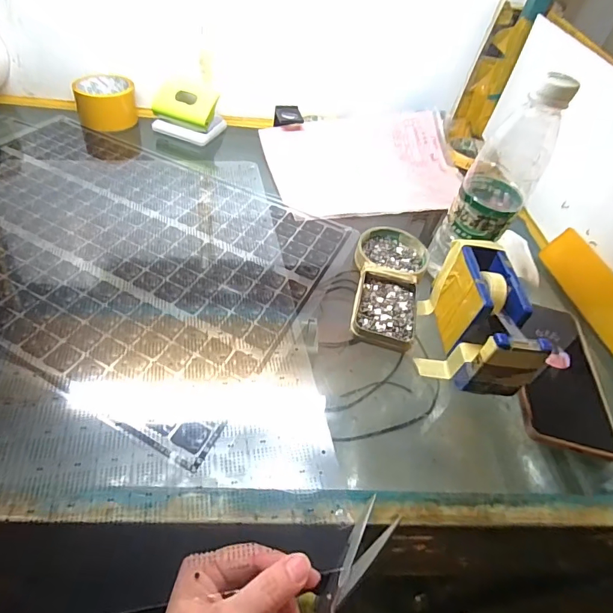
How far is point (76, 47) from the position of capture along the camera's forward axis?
0.654m

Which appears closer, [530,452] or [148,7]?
[530,452]

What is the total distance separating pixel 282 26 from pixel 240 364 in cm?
70.8

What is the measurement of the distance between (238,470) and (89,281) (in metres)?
0.250

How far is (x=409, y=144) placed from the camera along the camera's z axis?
700 millimetres

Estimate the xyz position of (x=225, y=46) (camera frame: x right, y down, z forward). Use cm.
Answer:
(-15.7, -50.5, 74.5)

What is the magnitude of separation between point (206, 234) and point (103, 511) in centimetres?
31.0

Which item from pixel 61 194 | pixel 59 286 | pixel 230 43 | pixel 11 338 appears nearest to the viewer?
pixel 11 338

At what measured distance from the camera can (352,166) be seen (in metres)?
0.662

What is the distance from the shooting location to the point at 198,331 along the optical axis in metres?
0.396

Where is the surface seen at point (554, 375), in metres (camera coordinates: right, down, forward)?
(0.370, 0.100, 0.662)

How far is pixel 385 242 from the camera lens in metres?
0.518

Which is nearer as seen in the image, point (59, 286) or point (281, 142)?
point (59, 286)

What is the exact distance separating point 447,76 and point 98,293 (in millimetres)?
727

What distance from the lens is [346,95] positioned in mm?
821

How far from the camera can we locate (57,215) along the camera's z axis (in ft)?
1.559

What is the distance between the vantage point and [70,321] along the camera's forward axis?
0.378m

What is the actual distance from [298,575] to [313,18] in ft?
2.866

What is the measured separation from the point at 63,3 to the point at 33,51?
0.094m

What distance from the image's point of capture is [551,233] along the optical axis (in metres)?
0.589

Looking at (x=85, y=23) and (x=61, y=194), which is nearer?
(x=61, y=194)

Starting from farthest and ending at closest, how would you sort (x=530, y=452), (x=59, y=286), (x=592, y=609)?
(x=592, y=609), (x=530, y=452), (x=59, y=286)

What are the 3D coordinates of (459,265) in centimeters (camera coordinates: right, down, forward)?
(14.9, -4.2, 41.5)
